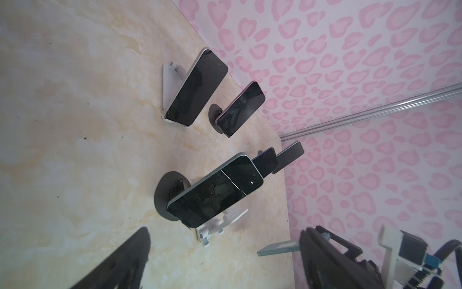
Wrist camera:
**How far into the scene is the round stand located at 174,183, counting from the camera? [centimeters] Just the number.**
31.7

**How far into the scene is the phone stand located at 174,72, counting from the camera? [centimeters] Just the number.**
37.2

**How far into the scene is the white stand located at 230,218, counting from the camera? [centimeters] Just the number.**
30.3

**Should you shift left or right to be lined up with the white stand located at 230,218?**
right

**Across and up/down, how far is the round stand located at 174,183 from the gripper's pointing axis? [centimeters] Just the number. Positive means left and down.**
+9.6, +11.8

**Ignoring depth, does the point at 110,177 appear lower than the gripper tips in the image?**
no

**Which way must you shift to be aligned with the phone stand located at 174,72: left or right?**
left

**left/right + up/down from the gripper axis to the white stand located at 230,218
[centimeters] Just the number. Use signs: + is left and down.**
-1.3, +16.4

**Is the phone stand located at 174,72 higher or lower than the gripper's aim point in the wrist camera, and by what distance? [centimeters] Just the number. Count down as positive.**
-5.9

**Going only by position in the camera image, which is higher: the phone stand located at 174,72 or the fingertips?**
the phone stand located at 174,72

